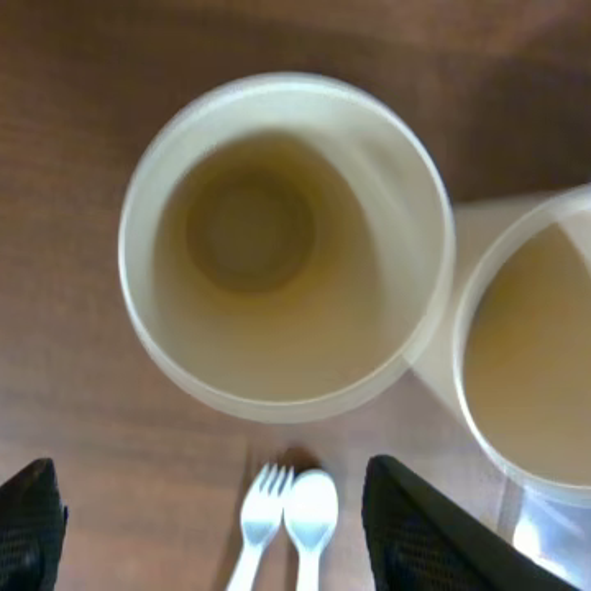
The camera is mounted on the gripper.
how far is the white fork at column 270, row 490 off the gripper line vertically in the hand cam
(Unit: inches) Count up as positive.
-7.2
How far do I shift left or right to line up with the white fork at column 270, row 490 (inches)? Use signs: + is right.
1.3
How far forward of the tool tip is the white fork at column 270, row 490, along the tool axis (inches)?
6.9
